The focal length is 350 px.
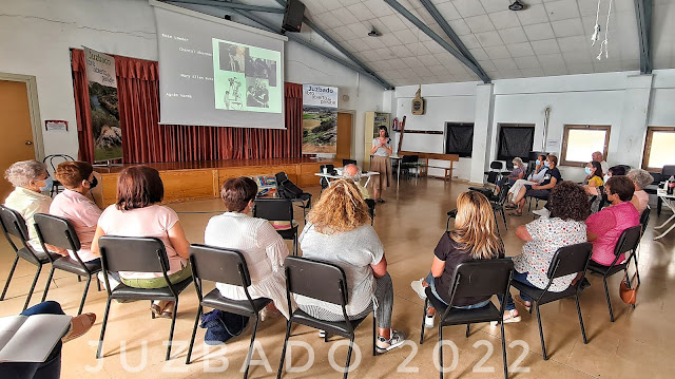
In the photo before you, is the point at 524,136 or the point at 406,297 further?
the point at 524,136

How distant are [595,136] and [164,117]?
9227 millimetres

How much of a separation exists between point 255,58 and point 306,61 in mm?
1821

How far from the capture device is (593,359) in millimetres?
2160

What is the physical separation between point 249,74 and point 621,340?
7.43 meters

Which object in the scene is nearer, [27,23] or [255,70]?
[27,23]

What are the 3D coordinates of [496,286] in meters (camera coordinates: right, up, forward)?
(0.85, -0.52, 1.88)

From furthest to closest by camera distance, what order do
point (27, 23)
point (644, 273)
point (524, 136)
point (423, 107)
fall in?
point (423, 107) → point (524, 136) → point (27, 23) → point (644, 273)

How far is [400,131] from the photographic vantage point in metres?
11.4

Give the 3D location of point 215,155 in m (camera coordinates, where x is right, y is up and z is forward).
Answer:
(-2.81, 0.78, 8.05)

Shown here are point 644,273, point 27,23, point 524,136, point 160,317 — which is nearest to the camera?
point 160,317

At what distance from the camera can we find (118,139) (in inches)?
251

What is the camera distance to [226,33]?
7.22 meters

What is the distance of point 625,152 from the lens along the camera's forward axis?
7.20m

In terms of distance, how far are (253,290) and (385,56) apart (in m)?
8.33

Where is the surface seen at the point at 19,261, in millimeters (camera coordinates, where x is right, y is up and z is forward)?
(-3151, -711, 3463)

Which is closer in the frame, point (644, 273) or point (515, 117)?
point (644, 273)

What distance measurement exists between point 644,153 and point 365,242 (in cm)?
823

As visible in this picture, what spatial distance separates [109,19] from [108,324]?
5.93m

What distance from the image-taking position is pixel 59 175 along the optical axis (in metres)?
2.40

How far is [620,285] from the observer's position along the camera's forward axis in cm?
292

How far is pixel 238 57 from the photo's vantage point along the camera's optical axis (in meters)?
7.43

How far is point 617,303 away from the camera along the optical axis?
288 cm
